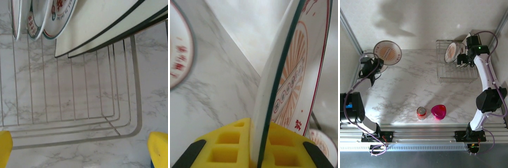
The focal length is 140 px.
- Which way should the end effector shift to line up with the square plates near (107, 24), left or right?
- Right
- For alignment with the round plates near (55, 14), what lateral step should the arm take (centimeters)?
- Left 5.0 centimeters
- To grab the rack near (135, 105), do I steer left or right?
- Right
- how far do I still have to push forward to be even with the rack near (135, 105)
(Unit: centimeters)
- About 21.9 centimeters
